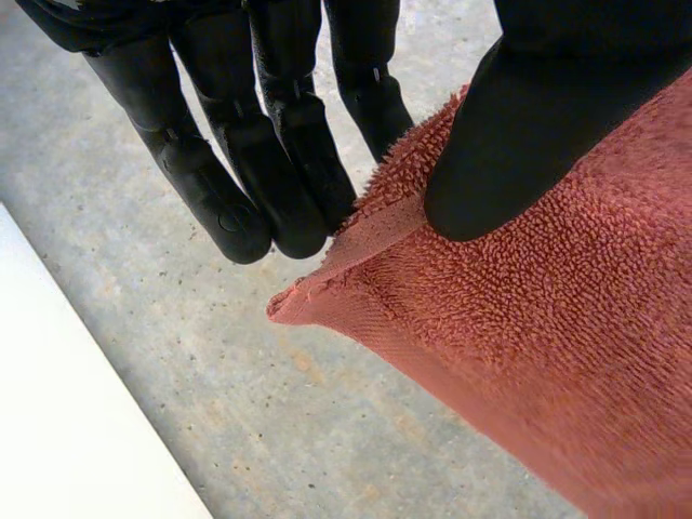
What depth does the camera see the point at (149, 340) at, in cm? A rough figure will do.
The camera is 64 centimetres from the point at (149, 340).
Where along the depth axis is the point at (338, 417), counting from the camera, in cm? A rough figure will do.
Somewhere near 55 centimetres.
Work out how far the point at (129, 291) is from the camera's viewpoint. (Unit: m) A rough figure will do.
Estimated at 0.67 metres.
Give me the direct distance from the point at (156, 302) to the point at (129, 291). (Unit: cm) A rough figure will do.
Just about 5 centimetres.
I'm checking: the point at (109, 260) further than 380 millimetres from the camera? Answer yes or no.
yes
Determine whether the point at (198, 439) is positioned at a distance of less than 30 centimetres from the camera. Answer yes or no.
no
